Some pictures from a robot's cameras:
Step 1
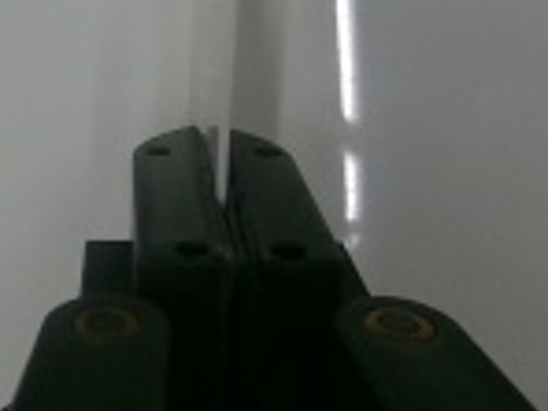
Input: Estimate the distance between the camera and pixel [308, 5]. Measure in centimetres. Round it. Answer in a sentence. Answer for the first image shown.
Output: The estimated depth of pixel [308, 5] from the camera is 17 cm.
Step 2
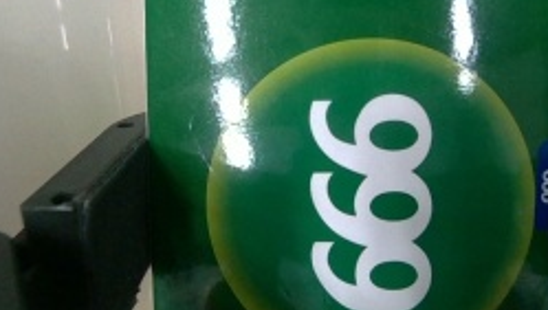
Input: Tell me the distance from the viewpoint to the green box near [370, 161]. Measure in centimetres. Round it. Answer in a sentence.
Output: From where the picture was taken, the green box near [370, 161] is about 8 cm away.
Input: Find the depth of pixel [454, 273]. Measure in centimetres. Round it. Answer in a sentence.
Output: In this image, the depth of pixel [454, 273] is roughly 8 cm.
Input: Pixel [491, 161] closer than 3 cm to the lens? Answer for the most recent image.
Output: No
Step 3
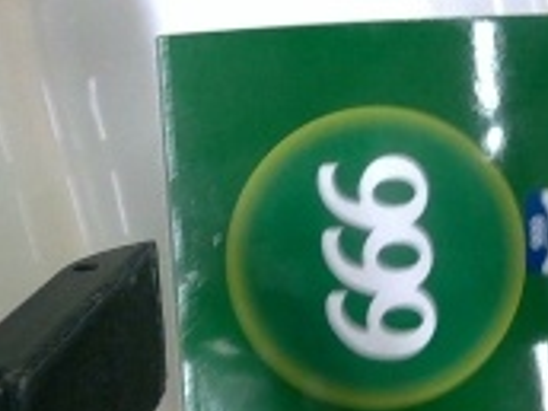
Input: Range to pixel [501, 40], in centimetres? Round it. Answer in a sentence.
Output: Relative to the camera, pixel [501, 40] sits at a depth of 12 cm.
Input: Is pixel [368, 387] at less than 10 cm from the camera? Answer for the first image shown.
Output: Yes
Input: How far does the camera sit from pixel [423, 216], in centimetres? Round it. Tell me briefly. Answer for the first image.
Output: Pixel [423, 216] is at a depth of 18 cm.
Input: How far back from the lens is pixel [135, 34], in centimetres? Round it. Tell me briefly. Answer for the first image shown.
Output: Pixel [135, 34] has a depth from the camera of 16 cm.
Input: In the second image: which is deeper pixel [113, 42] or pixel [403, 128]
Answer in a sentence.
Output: Depth comparison of pixel [113, 42] and pixel [403, 128]: the farther is pixel [113, 42].
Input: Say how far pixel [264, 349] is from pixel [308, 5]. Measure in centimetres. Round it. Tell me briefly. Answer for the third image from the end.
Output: Between pixel [264, 349] and pixel [308, 5], the distance is 10 cm.
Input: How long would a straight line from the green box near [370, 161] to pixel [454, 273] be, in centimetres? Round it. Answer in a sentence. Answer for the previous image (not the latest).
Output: The vector from the green box near [370, 161] to pixel [454, 273] has a length of 2 cm.
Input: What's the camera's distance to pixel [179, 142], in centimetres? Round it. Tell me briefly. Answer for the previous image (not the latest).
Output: The image puts pixel [179, 142] at a depth of 8 cm.
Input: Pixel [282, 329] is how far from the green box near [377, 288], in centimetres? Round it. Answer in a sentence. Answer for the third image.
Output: The segment joining the green box near [377, 288] and pixel [282, 329] has a length of 2 cm.
